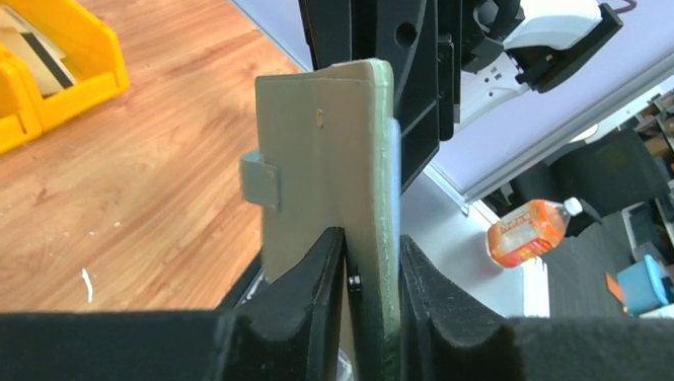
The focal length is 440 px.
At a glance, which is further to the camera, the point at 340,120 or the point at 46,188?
the point at 46,188

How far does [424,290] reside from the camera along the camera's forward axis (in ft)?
0.300

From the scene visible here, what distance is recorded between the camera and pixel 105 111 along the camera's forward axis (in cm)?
54.7

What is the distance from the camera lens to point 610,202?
7.552 feet

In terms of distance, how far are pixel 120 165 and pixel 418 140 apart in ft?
1.405

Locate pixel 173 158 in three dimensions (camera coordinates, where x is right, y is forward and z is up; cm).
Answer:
(-20.4, 57.0, 4.1)

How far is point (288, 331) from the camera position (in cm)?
6.6

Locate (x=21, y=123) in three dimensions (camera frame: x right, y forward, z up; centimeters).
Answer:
(-29.7, 43.6, 6.4)

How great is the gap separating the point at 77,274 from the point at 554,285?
3069 mm

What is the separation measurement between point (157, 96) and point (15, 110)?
18.8cm

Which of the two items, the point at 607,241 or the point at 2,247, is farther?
the point at 607,241

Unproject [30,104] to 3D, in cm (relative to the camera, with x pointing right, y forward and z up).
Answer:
(-29.1, 43.8, 8.2)

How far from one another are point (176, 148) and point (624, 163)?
2605 millimetres

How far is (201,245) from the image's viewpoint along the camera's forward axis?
1.734ft

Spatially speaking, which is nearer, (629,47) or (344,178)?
(344,178)

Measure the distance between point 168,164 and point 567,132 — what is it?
0.699 m

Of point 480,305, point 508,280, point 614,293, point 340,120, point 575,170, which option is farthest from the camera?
point 614,293

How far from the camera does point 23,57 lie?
49.9 cm

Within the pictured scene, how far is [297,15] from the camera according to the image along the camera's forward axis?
0.885 m

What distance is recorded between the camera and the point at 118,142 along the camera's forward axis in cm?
53.5

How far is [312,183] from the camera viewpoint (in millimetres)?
145

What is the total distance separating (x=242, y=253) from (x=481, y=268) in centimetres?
52.7

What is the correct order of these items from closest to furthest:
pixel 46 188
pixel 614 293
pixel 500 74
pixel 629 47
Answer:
pixel 46 188 → pixel 500 74 → pixel 629 47 → pixel 614 293
